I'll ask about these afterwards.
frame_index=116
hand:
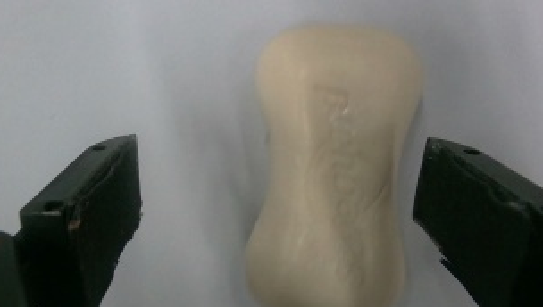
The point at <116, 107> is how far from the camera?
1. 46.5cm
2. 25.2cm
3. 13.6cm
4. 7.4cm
3.
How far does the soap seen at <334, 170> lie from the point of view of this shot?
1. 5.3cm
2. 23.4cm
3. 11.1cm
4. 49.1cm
3.
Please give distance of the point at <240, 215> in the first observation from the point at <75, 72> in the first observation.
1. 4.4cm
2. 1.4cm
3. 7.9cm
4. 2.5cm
3.
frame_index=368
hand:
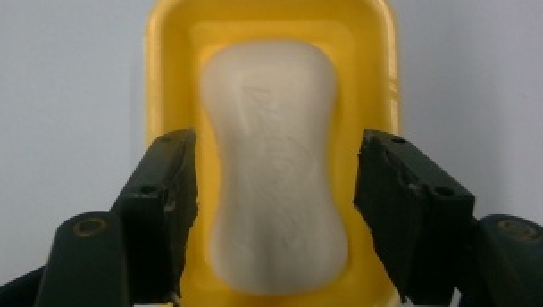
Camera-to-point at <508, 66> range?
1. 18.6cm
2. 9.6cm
1.
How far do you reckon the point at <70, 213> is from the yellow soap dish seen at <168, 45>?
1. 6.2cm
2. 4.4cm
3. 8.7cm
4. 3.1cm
3.
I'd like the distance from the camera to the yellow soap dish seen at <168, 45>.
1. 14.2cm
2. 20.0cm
1.
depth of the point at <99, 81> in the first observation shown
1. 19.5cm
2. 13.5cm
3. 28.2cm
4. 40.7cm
2.
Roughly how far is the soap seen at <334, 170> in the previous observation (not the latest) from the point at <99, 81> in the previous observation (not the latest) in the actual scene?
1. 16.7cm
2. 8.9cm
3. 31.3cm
2.
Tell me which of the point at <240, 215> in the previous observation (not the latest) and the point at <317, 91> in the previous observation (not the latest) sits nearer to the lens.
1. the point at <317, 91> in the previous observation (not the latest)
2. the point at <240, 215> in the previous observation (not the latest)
1.
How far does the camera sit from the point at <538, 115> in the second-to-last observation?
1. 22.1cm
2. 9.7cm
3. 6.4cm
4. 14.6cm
4.
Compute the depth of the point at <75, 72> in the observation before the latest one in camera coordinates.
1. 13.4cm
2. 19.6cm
1.
